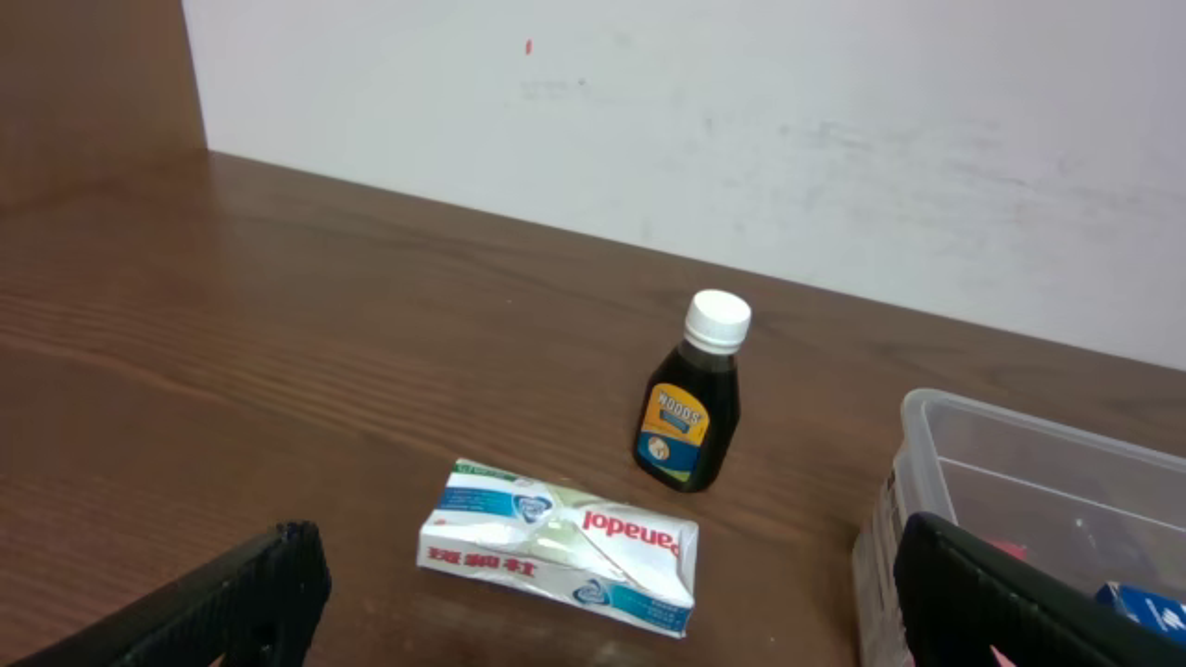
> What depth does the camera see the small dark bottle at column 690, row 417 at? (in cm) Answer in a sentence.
The distance from the camera to the small dark bottle at column 690, row 417 is 31 cm.
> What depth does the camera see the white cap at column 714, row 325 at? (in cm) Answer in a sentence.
The distance from the camera to the white cap at column 714, row 325 is 29 cm.
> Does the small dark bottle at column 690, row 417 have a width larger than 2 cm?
yes
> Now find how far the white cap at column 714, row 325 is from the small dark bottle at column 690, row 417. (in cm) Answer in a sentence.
The real-world distance between the small dark bottle at column 690, row 417 and the white cap at column 714, row 325 is approximately 5 cm.
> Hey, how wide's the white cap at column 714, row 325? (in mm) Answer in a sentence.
The true width of the white cap at column 714, row 325 is 29 mm.
